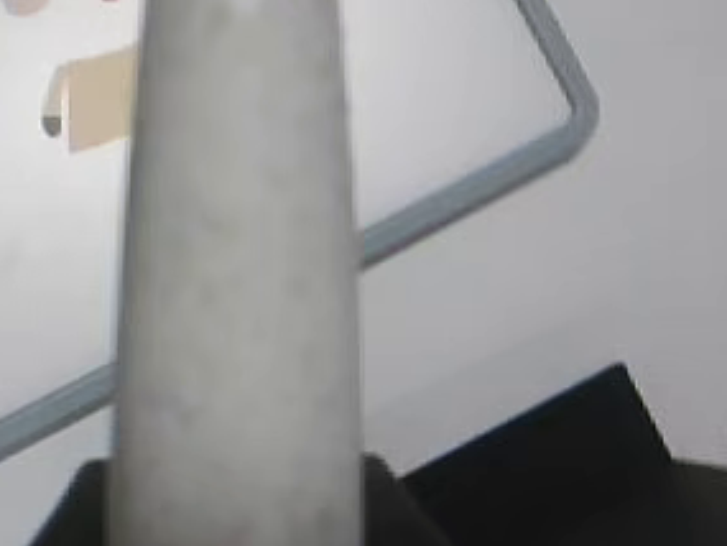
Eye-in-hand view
Find the distance between pixel (x=243, y=445) and pixel (x=31, y=162).
1: 17cm
2: 27cm
3: 10cm
-> 2
I wonder if pixel (x=307, y=493) is further away from the camera than pixel (x=31, y=162).
1: No
2: Yes
-> 1
depth of pixel (x=243, y=445)
1: 2cm
2: 4cm
3: 8cm
4: 1cm
-> 3
